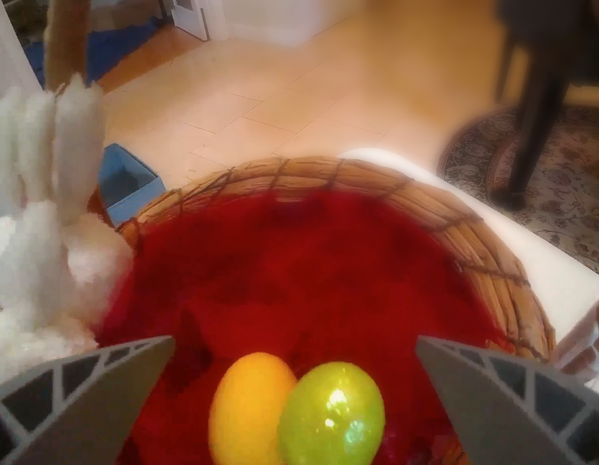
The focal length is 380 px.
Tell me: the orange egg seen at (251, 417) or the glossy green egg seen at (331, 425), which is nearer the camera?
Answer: The glossy green egg
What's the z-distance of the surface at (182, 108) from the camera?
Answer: 2.31 m
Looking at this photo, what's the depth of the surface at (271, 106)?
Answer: 2.20 m
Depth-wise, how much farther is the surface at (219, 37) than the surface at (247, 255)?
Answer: 2.93 m
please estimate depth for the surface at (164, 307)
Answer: 0.18 m
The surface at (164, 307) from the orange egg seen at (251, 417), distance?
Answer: 0.08 m
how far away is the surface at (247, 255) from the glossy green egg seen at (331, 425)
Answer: 0.12 m
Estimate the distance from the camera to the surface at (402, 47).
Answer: 2.63 m
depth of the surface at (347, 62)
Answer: 2.53 m
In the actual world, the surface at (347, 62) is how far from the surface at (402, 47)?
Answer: 0.45 m
